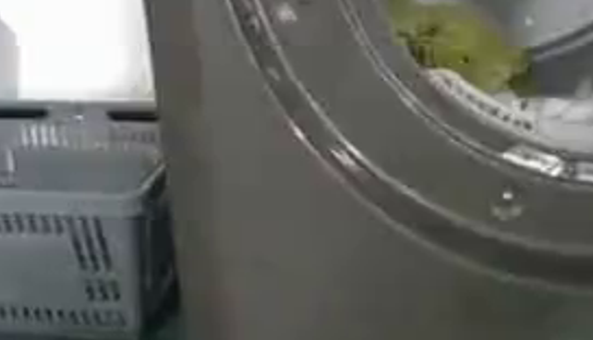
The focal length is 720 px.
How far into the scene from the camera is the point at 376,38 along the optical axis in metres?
0.048

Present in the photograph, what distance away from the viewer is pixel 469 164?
51mm

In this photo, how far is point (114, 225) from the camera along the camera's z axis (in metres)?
0.082

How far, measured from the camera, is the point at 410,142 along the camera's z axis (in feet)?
0.165

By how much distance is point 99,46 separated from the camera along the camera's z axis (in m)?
0.131

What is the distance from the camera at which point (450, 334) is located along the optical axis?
0.055 m

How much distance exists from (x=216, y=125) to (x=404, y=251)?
0.016 metres

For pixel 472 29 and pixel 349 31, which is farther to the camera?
pixel 472 29

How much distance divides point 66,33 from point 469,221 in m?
0.100

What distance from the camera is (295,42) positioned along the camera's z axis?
48 millimetres

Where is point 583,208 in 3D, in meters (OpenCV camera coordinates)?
(0.021, 0.003, 0.051)

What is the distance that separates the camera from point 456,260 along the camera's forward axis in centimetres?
5.2

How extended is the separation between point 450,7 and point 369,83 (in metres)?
0.071

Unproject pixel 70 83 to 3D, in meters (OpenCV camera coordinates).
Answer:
(-0.041, -0.016, 0.135)

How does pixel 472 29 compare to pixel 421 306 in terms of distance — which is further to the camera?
pixel 472 29
